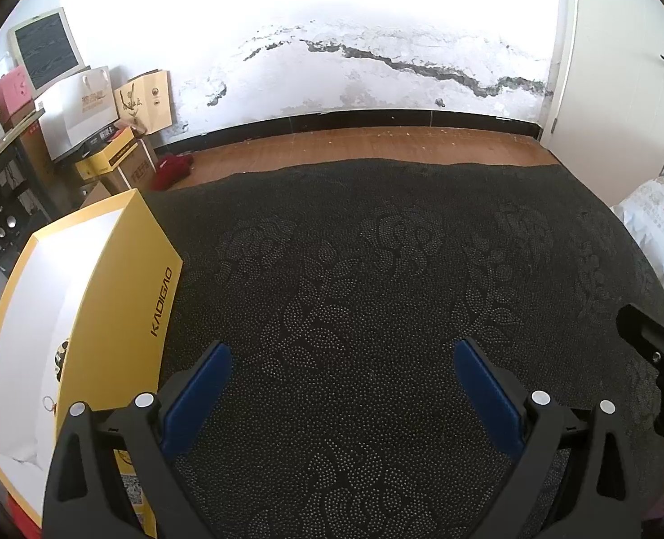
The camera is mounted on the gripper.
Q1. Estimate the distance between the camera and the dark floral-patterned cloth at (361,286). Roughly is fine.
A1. The dark floral-patterned cloth at (361,286) is at a depth of 248 millimeters.

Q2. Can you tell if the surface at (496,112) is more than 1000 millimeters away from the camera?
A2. Yes.

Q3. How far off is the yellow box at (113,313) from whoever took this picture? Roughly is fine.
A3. In this image, the depth of the yellow box at (113,313) is roughly 156 millimeters.

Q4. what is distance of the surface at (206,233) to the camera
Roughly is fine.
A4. The z-distance from the camera to the surface at (206,233) is 308 millimeters.

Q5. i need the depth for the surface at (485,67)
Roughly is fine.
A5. The surface at (485,67) has a depth from the camera of 1029 millimeters.

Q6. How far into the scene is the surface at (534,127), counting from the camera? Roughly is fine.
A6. The camera sees the surface at (534,127) at a depth of 1256 millimeters.

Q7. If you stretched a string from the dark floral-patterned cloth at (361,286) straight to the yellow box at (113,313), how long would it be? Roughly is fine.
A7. The distance from the dark floral-patterned cloth at (361,286) to the yellow box at (113,313) is 211 millimeters.

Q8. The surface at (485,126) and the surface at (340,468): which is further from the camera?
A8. Comparing the surface at (340,468) and the surface at (485,126), the more distant object is the surface at (485,126).

